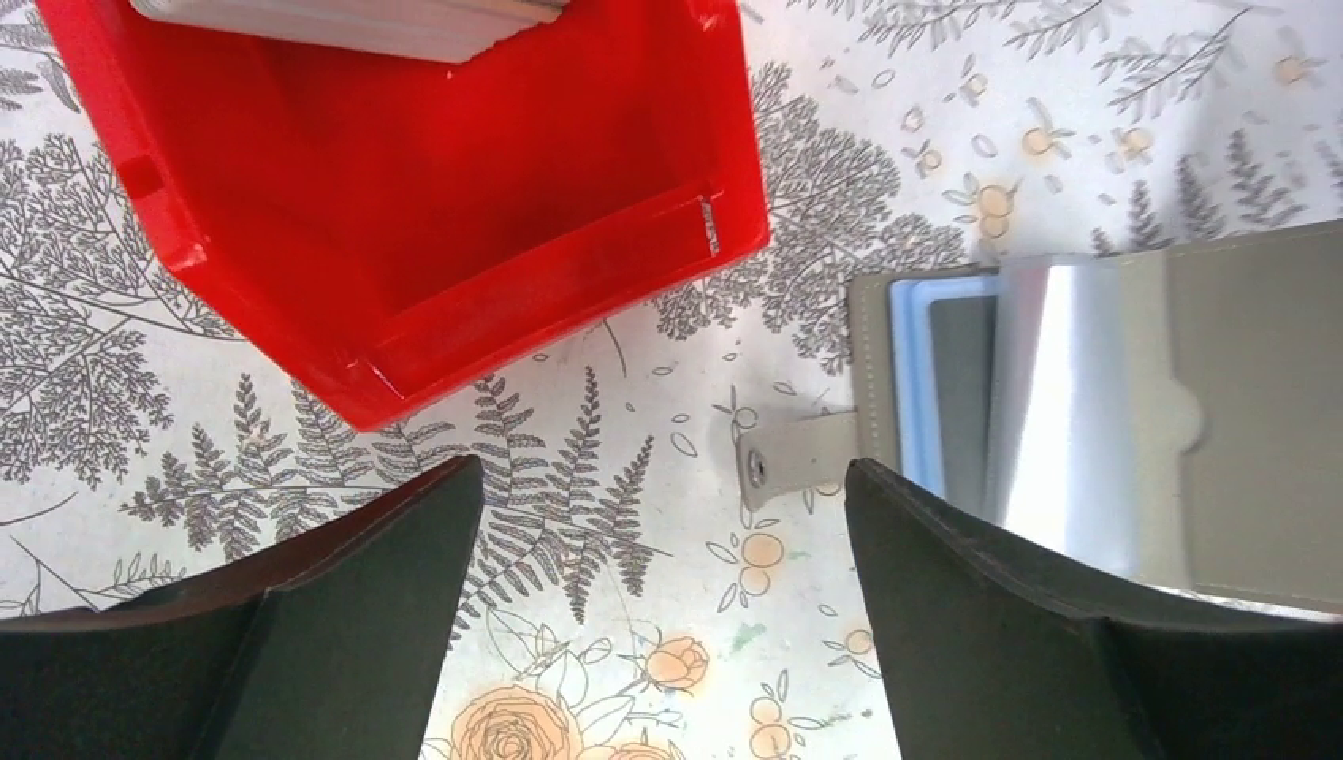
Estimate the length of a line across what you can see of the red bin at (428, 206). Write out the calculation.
Actual span ≈ 13.3 cm
Opposite edges: (136, 215), (768, 215)
Span in the image = 768 − 136 = 632 px
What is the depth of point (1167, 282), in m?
0.201
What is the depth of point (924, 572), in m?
0.105
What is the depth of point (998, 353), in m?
0.198
